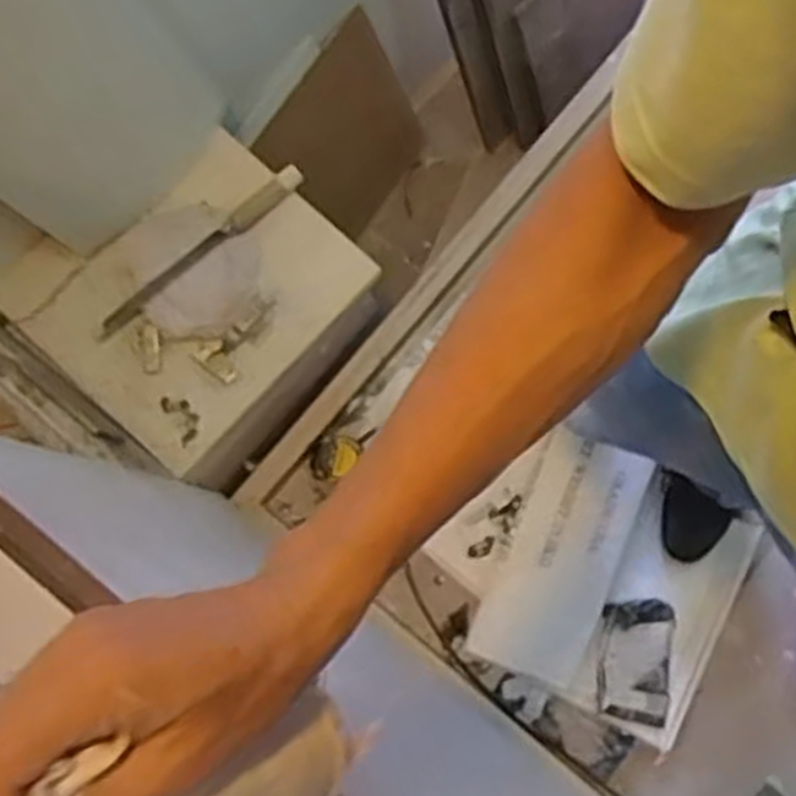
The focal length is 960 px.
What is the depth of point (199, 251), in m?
1.179
